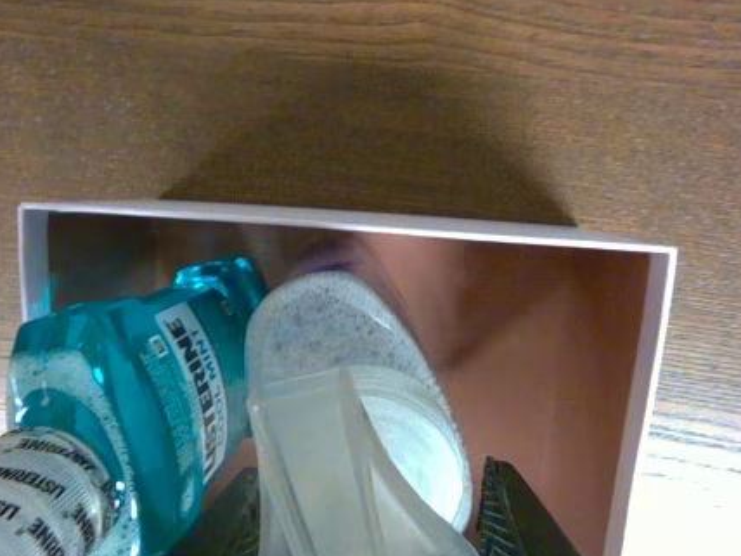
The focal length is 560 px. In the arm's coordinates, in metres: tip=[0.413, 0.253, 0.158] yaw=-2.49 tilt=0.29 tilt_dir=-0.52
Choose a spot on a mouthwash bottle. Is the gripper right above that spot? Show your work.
Mouthwash bottle: pixel (70, 501)
Going straight down, the gripper lands at: (347, 499)
Gap right in the picture: about -0.058 m
Gap up in the picture: about -0.010 m
Picture right, in the arm's axes = (cos(yaw), sin(yaw)) = (cos(-2.49), sin(-2.49)) = (-0.795, -0.606)
Picture up, in the arm's axes = (-sin(yaw), cos(yaw)) = (0.606, -0.795)
Move = gap right * picture right + gap up * picture up = -0.058 * (-0.795, -0.606) + (-0.010) * (0.606, -0.795) = (0.040, 0.043) m
New position = tip + move = (0.413, 0.253) + (0.040, 0.043) = (0.453, 0.296) m
Length of the move = sqrt(0.040^2 + 0.043^2) = 0.059 m
Lined up (within 0.02 m)? 0.059 >= 0.02, so no
